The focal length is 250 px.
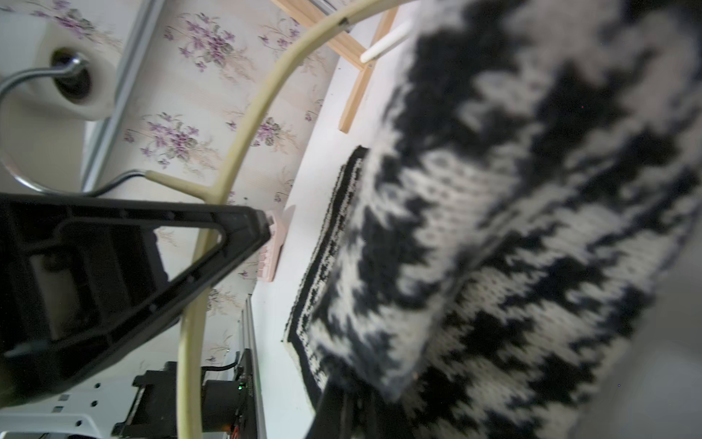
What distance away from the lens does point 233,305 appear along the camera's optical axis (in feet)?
2.248

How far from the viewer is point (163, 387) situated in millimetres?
336

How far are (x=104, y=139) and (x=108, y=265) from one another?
591mm

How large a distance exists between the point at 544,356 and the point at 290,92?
0.727 m

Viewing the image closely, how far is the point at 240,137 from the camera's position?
11.7 cm

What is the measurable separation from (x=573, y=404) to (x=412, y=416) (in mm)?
52

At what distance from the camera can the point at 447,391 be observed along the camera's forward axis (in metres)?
0.084

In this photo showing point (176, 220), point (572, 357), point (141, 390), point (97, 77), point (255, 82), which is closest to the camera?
point (572, 357)

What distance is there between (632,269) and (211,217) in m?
0.145

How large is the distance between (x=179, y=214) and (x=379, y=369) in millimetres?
95

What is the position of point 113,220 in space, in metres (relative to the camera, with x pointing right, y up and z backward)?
(-0.090, 0.000, -0.094)

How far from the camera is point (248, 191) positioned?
659 millimetres

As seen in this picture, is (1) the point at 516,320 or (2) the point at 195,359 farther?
(2) the point at 195,359

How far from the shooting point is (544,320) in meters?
0.078

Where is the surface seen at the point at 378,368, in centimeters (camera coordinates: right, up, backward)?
(0.8, -3.9, -6.9)

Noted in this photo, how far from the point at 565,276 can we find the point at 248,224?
114mm

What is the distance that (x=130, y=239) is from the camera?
0.388 feet

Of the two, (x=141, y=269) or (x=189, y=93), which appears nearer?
(x=141, y=269)

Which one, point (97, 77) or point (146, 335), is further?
point (97, 77)

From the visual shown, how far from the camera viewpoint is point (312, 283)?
280 millimetres

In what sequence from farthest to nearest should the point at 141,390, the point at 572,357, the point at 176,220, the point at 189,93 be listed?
the point at 189,93 → the point at 141,390 → the point at 176,220 → the point at 572,357

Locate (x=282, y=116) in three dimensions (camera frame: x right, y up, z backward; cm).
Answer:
(-18.4, 26.1, -66.9)

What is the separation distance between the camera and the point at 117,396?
308mm
